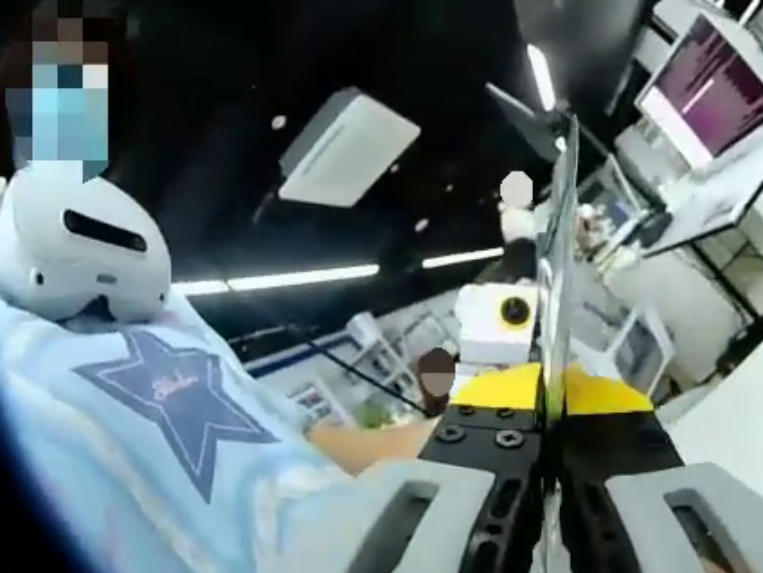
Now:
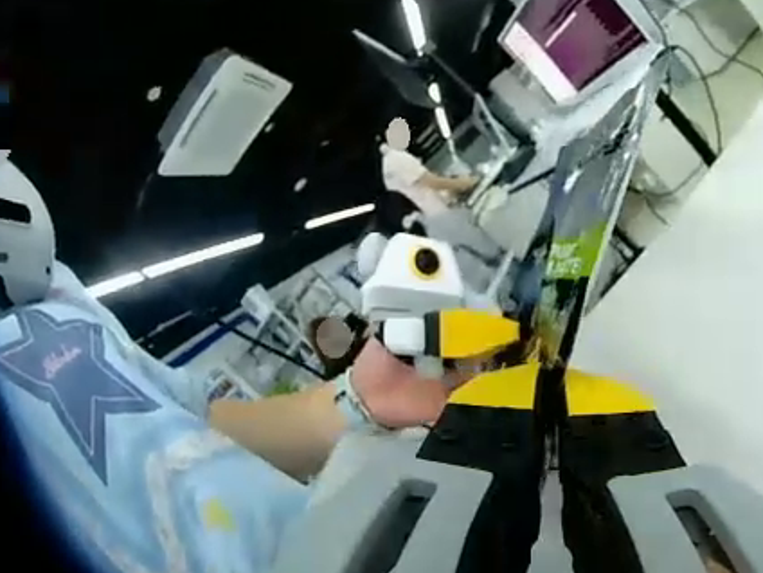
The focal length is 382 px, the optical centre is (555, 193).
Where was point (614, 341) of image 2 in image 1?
[740, 415]
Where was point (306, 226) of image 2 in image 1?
[424, 264]
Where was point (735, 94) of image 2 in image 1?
out of view
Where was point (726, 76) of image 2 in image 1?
out of view
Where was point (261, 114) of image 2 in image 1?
[388, 154]
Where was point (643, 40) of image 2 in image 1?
out of view
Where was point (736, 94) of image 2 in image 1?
out of view
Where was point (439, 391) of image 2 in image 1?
hidden
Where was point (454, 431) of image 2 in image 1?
on the gripper
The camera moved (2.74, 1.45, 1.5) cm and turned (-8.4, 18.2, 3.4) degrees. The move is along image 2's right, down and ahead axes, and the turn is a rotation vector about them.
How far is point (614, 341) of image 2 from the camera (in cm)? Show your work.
In image 1: (740, 415)
Lens distortion: too large to triangulate
Depth ≈ 34.0 cm
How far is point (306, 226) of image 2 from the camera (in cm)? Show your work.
In image 1: (424, 264)
Lens distortion: too large to triangulate
Depth ≈ 430.4 cm
